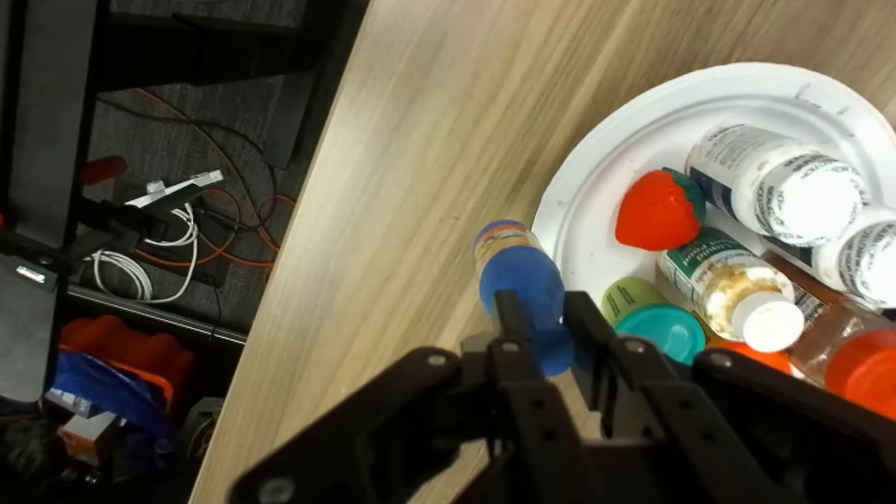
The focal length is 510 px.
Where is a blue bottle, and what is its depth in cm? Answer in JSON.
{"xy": [521, 276], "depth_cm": 18.4}
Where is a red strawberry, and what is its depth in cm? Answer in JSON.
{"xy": [658, 211], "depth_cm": 27.1}
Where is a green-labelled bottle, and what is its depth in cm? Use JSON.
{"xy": [724, 279], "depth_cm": 24.9}
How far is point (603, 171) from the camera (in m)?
0.29
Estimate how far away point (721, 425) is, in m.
0.09
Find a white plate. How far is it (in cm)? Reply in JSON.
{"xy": [596, 164], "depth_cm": 28.3}
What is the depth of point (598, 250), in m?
0.32
